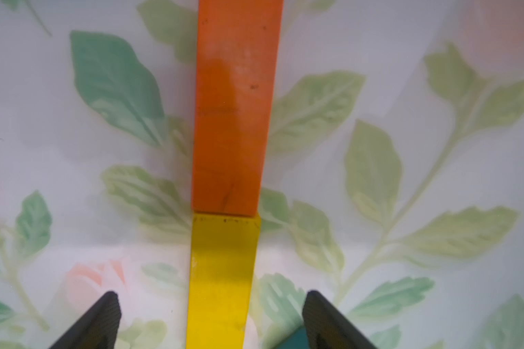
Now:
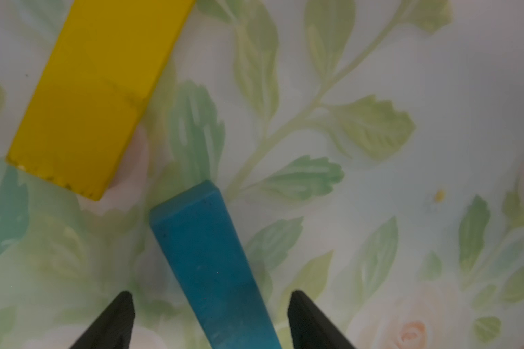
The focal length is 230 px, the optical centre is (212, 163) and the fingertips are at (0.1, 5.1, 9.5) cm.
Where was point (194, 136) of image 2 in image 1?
[282, 303]
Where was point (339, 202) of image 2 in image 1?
[438, 303]
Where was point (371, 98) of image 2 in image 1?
[446, 214]
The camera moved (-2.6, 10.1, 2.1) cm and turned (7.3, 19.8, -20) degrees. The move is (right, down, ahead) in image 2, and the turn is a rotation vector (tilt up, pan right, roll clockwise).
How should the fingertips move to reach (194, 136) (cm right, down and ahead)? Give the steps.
Same point in image 1: (282, 303)
Lens distortion: small
Corrected for the turn = (282, 303) rotated by (-7.3, -19.8, 20) degrees = (143, 348)
Disparity in y = 348 - 136 = 212 px
Pixels from centre = 348 - 163 = 185 px
Depth = (focal length × move down - pixels from centre × move ahead) / disparity = (230 × 10.1 - 185 × 2.1) / 212 = (2323 - 388.5) / 212 = 1934.5 / 212 = 9.1 cm
Right of the camera = (x - centre x) × depth / focal length = (194 - 212) × 9.1 / 230 = -0.7 cm
Down from the camera = (y - centre y) × depth / focal length = (136 - 163) × 9.1 / 230 = -1.1 cm
From the fingertips = (right, down, depth) - fingertips = (-0.7, -1.1, 9.1) - (0.1, 5.1, 9.5) = (-0.8, -6.2, -0.4) cm
Would closing now pinch that exact spot? no
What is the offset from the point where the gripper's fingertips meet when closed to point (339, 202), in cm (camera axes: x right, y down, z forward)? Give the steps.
Same point in image 1: (438, 303)
Lens distortion: small
Corrected for the turn = (438, 303) rotated by (-7.3, -19.8, 20) degrees = (278, 363)
Disparity in y = 363 - 202 = 161 px
Pixels from centre = 363 - 163 = 200 px
Depth = (focal length × move down - pixels from centre × move ahead) / disparity = (230 × 10.1 - 200 × 2.1) / 161 = (2323 - 420) / 161 = 1903 / 161 = 11.8 cm
Right of the camera = (x - centre x) × depth / focal length = (339 - 212) × 11.8 / 230 = 6.5 cm
Down from the camera = (y - centre y) × depth / focal length = (202 - 163) × 11.8 / 230 = 2.0 cm
From the fingertips = (right, down, depth) - fingertips = (6.5, 2.0, 11.8) - (0.1, 5.1, 9.5) = (6.4, -3.1, 2.3) cm
Would closing now pinch that exact spot? no
